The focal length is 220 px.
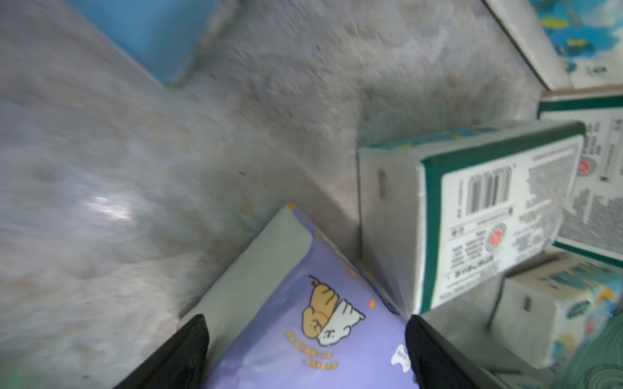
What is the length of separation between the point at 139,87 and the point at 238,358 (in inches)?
4.51

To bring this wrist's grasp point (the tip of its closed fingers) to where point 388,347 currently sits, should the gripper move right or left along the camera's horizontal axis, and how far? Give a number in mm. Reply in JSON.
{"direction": "right", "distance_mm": 37}

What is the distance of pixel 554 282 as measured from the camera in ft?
0.836

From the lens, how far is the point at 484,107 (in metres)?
0.180

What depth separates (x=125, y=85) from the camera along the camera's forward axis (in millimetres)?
96

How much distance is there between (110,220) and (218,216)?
0.050 metres

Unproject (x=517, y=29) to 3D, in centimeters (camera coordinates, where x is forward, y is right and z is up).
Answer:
(15.3, 14.8, 11.1)

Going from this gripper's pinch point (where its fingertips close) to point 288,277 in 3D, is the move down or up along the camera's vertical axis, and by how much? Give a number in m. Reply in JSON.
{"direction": "up", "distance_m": 0.021}

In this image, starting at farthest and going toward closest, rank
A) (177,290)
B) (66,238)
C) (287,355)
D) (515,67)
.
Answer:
(515,67), (177,290), (66,238), (287,355)

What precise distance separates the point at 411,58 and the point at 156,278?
0.665 ft

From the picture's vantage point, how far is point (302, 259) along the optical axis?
88mm

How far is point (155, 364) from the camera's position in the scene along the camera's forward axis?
0.216ft

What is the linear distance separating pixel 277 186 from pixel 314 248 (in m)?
0.056

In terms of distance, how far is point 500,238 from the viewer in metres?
0.131

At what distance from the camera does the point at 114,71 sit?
0.094 meters

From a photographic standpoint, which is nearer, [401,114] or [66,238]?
[66,238]

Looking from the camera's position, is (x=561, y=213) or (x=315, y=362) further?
(x=561, y=213)

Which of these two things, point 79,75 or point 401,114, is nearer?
point 79,75

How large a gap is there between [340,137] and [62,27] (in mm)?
132

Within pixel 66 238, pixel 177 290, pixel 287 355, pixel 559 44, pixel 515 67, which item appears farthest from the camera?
pixel 515 67

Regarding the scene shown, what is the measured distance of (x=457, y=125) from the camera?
175mm

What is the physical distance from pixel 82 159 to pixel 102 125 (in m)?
0.017

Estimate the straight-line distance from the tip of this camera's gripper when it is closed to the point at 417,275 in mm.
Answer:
65

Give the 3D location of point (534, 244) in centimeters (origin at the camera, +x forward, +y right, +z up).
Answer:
(15.2, 15.8, -3.0)

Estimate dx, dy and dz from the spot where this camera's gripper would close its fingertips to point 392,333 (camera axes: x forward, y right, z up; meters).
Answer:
(0.005, 0.039, -0.008)

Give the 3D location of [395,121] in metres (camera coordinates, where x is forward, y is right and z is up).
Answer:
(0.152, 0.061, 0.050)

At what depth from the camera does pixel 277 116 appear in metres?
0.123
